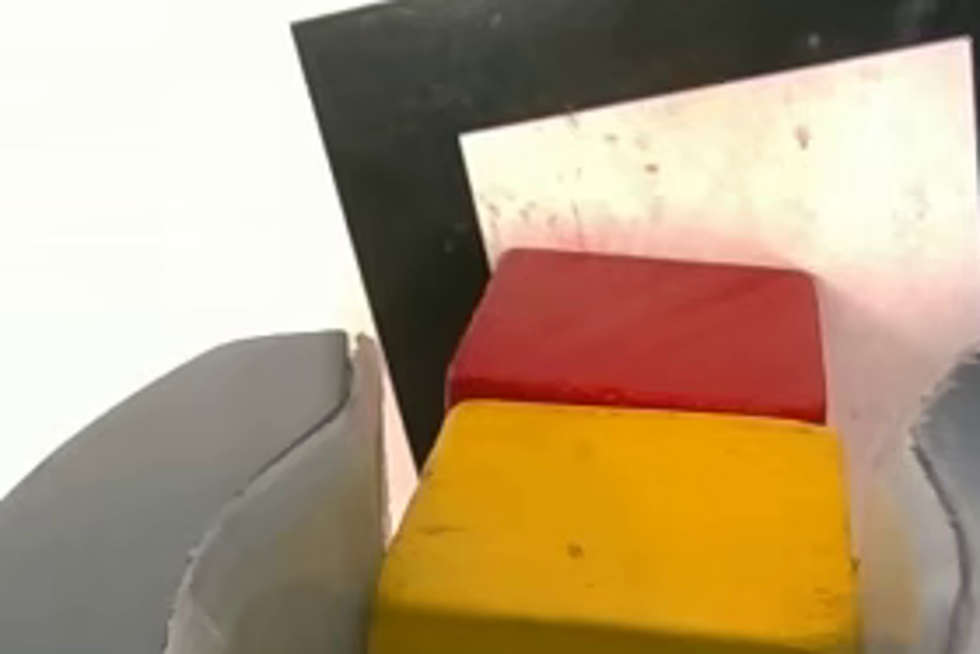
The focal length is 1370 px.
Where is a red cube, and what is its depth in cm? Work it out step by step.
Pixel: (572, 327)
Opposite edges: (469, 325), (819, 342)
Size in the image = √((819 − 469)² + (342 − 325)²) = 350 px
True size ≈ 3.9 cm
Depth = focal length × true size ÷ size in the image = 1370 × 3.9 ÷ 350 = 15.3 cm
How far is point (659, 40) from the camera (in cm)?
16.4
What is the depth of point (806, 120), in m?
0.164
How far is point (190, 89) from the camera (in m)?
0.181
